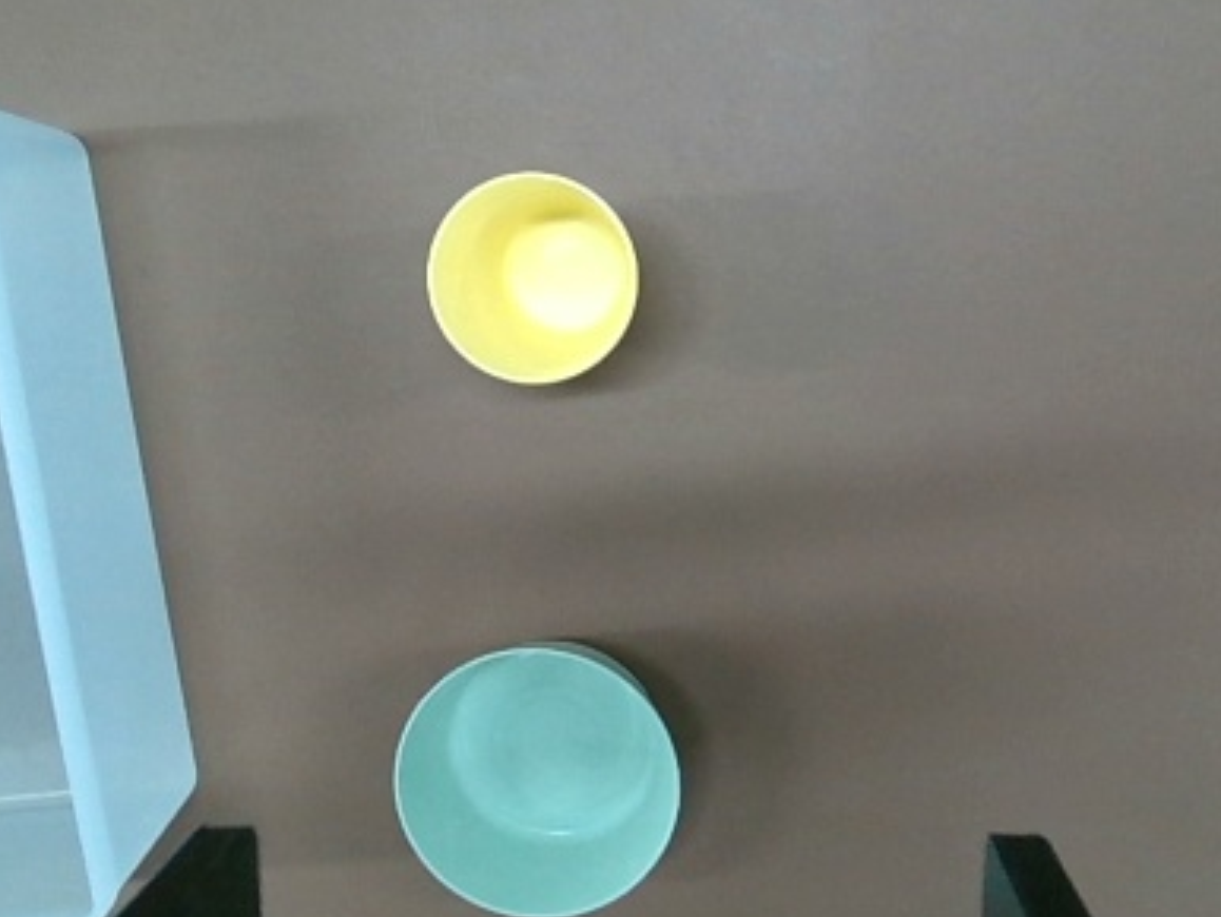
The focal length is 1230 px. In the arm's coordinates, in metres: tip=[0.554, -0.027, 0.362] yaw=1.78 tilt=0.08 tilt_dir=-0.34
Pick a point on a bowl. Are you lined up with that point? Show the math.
Bowl: pixel (539, 785)
Going straight down, the gripper lands at: (718, 400)
Error right in the image ≈ -0.084 m
Error up in the image ≈ -0.174 m
Image right, in the arm's axes = (cos(yaw), sin(yaw)) = (cos(1.78), sin(1.78)) = (-0.208, 0.978)
Image up, in the arm's axes = (-sin(yaw), cos(yaw)) = (-0.978, -0.208)
Move = error right × image right + error up × image up = -0.084 × (-0.208, 0.978) + (-0.174) × (-0.978, -0.208) = (0.188, -0.046) m
New position = tip + move = (0.554, -0.027) + (0.188, -0.046) = (0.742, -0.073) m
Length of the move = √(0.188² + (-0.046)²) = 0.194 m
Lined up (within 0.02 m)? 0.194 ≥ 0.02, so no
